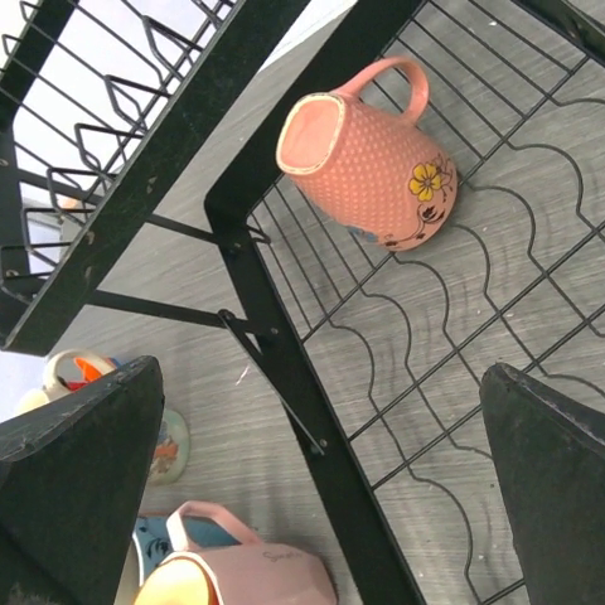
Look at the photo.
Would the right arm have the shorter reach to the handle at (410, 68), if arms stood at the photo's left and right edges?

Yes.

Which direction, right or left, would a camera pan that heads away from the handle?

Left.

